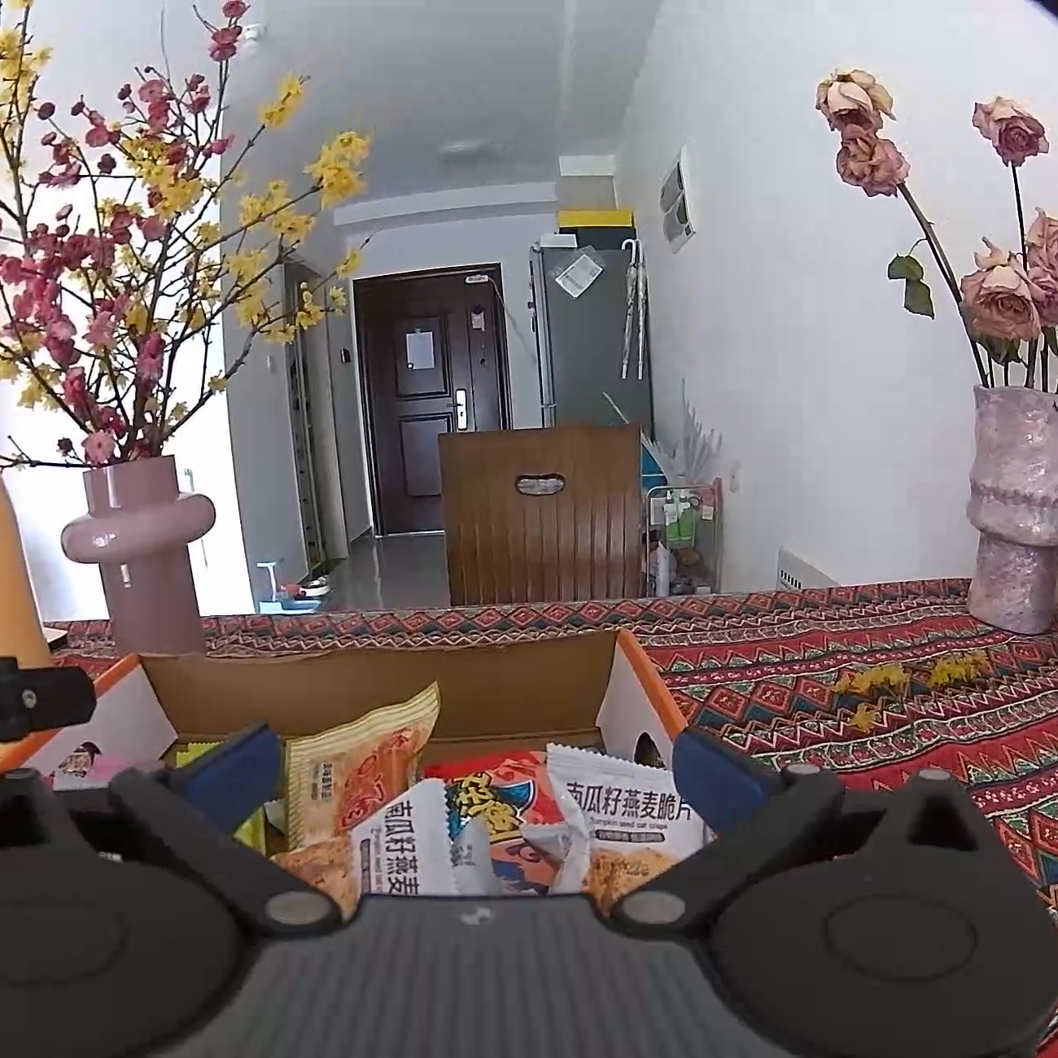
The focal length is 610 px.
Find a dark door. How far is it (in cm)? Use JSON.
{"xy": [429, 400], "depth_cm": 453.8}
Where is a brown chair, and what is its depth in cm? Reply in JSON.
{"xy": [543, 513], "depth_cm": 114.0}
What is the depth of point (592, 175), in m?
3.042
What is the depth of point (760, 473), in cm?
151.9
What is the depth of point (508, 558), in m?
1.162
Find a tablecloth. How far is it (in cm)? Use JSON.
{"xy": [885, 733], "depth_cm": 31.8}
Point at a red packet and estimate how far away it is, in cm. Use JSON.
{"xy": [506, 806], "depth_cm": 25.7}
